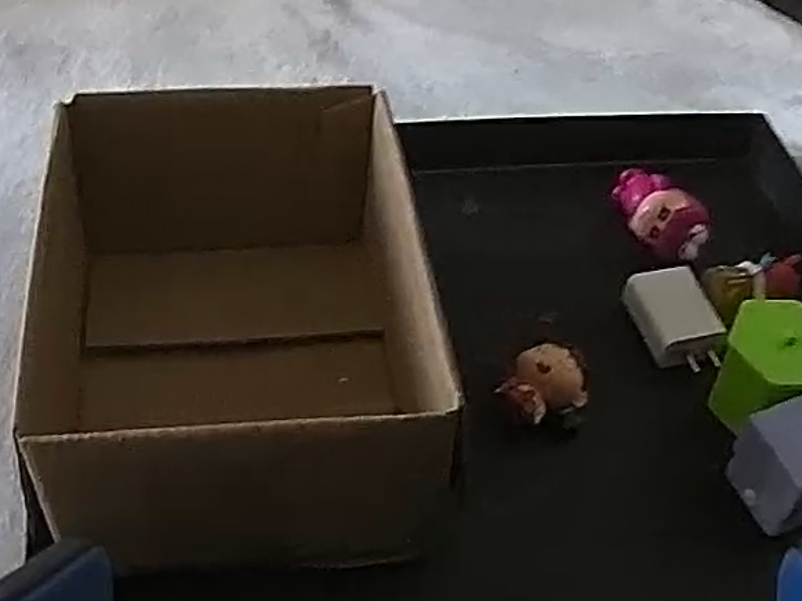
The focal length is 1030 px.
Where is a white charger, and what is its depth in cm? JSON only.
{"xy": [671, 315], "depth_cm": 48.3}
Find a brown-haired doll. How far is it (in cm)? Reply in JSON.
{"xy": [543, 386], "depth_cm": 44.0}
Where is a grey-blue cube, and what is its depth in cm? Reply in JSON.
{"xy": [794, 467], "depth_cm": 39.5}
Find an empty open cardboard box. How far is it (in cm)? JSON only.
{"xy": [236, 335], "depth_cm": 45.6}
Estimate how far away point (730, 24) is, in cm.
73.3
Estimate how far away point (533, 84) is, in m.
0.665
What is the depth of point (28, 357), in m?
0.334
